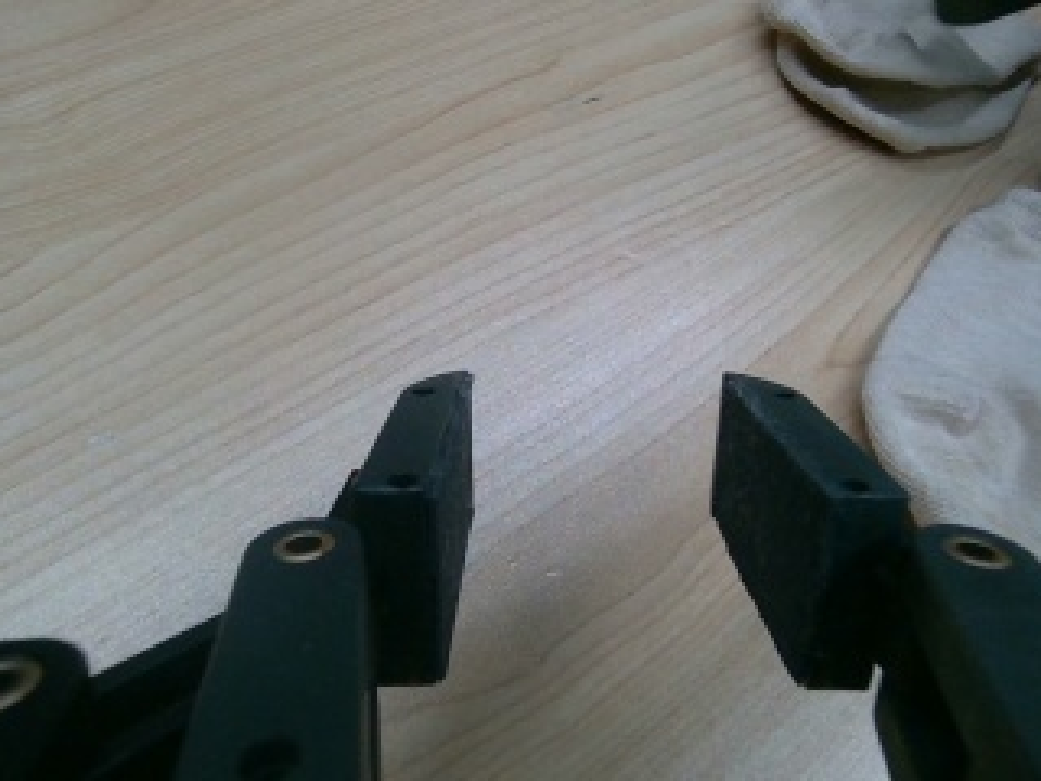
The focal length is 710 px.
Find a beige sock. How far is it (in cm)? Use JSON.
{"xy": [922, 79], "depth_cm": 21.2}
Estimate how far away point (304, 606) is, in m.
0.060
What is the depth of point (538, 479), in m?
0.146
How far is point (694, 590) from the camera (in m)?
0.136
